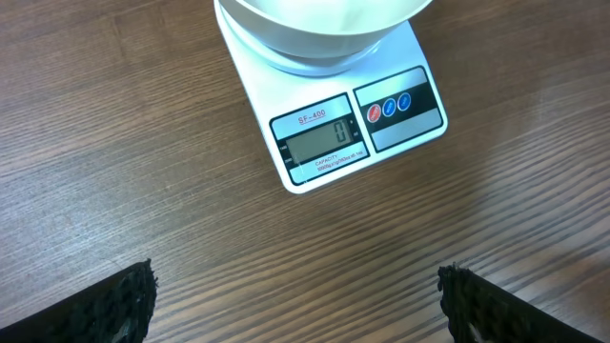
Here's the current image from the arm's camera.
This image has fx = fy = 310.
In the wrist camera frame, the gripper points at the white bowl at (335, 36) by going up.
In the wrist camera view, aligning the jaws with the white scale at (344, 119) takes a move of 1.2 inches to the right and 0.1 inches up.
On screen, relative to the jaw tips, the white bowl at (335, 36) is higher.
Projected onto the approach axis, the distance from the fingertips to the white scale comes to 6.7 inches.
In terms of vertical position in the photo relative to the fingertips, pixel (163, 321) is further down.
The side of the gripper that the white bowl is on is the right.
